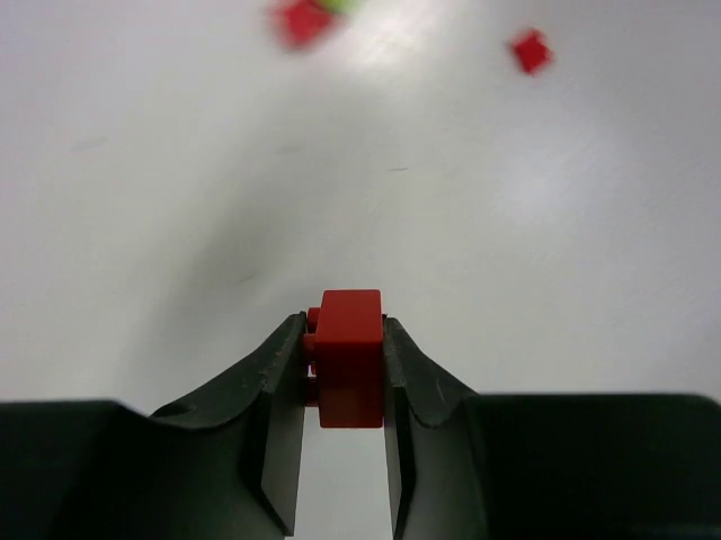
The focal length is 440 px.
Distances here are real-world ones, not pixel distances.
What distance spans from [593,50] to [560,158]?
1.91 inches

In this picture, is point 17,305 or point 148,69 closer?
point 148,69

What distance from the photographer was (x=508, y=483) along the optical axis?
0.101 ft

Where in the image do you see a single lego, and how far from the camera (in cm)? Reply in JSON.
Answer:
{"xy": [347, 358], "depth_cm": 12.0}

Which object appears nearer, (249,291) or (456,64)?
(456,64)

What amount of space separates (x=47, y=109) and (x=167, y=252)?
0.265ft

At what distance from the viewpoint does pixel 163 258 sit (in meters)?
0.223

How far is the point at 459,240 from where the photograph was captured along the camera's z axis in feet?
0.744

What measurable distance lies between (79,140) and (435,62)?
0.547 feet

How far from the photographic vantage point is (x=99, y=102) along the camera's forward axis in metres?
0.197

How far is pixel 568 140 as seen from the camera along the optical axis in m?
0.212

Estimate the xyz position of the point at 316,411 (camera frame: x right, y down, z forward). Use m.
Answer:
(-0.029, 0.083, 0.260)

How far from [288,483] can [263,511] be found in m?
0.024

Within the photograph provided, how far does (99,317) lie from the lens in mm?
233

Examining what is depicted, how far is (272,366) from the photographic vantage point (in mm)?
98

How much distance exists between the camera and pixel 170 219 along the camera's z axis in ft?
0.711

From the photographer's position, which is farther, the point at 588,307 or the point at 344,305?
the point at 588,307

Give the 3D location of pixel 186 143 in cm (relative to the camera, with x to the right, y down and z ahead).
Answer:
(-8.3, -5.9, 20.4)
